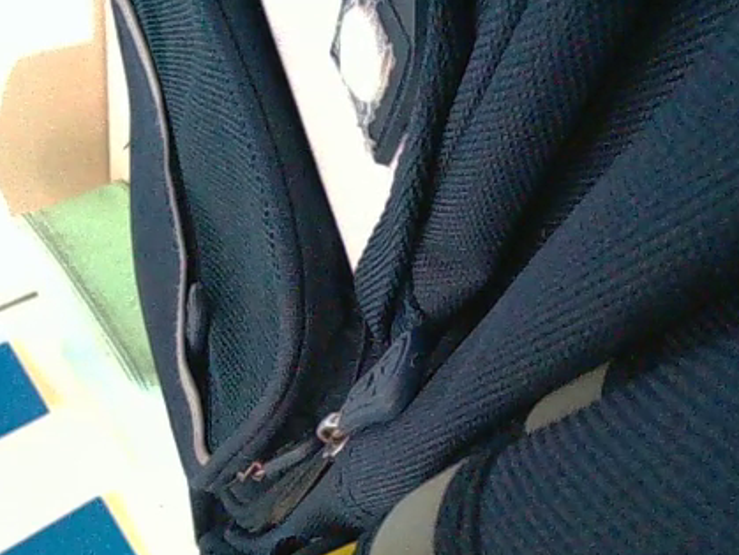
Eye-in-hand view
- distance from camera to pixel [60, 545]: 71.9 cm
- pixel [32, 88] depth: 55.9 cm
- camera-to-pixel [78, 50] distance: 55.1 cm
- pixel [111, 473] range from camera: 76.3 cm
